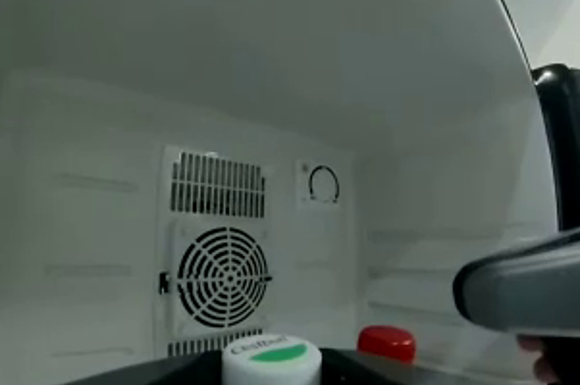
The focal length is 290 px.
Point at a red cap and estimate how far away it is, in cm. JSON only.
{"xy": [390, 341], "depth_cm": 13.6}
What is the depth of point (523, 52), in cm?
14.4
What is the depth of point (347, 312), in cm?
30.5
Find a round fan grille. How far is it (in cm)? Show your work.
Position in the image: (224, 270)
Opposite edges: (187, 312), (257, 243)
Apparent span = √((257 − 187)² + (312 − 243)²) = 98 px
Real span ≈ 7.7 cm
Distance = focal length × real span / apparent span = 290 × 7.7 / 98 = 22.8 cm
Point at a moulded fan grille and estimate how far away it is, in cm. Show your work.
Position in the image: (207, 185)
Opposite edges: (216, 213), (220, 156)
Apparent span = √((220 − 216)² + (213 − 156)²) = 57 px
Real span ≈ 4.7 cm
Distance = focal length × real span / apparent span = 290 × 4.7 / 57 = 23.9 cm
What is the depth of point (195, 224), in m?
0.21
